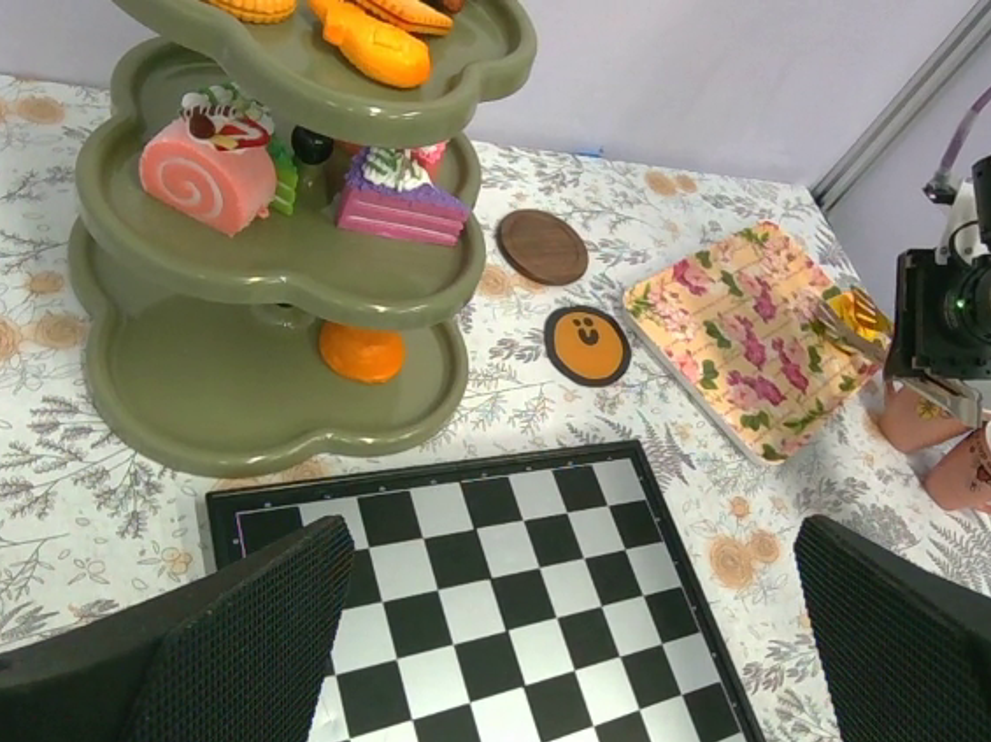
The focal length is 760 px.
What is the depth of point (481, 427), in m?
0.570
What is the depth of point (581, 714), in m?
0.466
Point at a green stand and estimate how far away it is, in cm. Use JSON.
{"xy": [220, 395], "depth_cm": 48.6}
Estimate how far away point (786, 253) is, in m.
0.864
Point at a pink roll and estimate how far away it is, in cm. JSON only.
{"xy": [214, 183], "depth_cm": 37.8}
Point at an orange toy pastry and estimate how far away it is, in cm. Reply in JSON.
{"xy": [358, 351], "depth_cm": 52.3}
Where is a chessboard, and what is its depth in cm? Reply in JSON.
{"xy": [535, 714], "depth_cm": 45.3}
